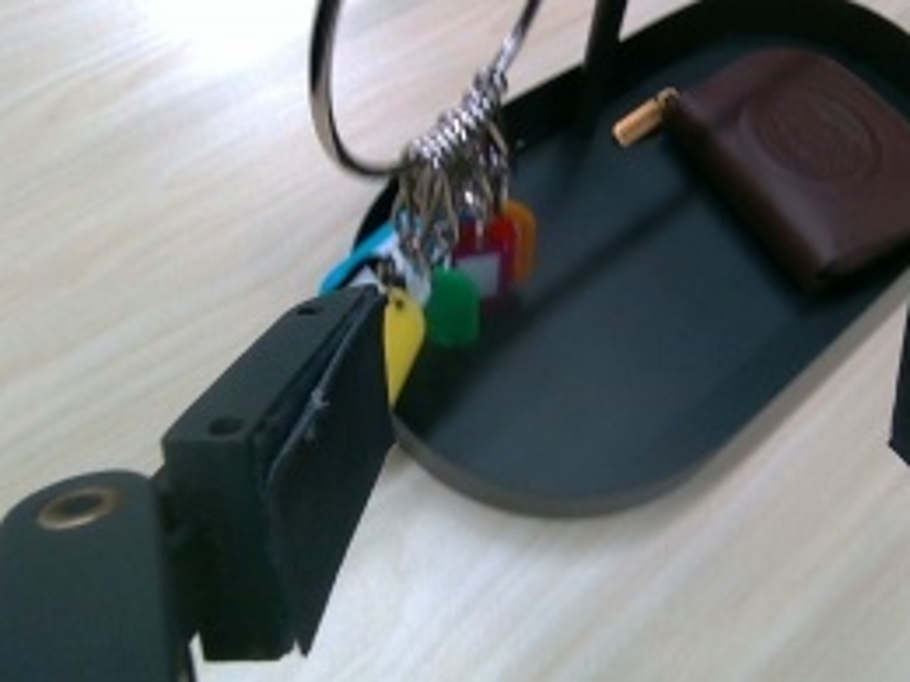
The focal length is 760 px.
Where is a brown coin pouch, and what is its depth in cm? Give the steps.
Position in the image: (824, 169)
Edge pixels: (734, 63), (894, 249)
Apparent size = √((894 - 734)² + (249 - 63)²) = 245 px
Physical size ≈ 10.7 cm
Distance from the camera = focal length × physical size / apparent size = 760 × 10.7 / 245 = 33.2 cm
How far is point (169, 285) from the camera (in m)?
0.280
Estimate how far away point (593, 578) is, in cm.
24.3
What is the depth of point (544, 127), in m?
0.328
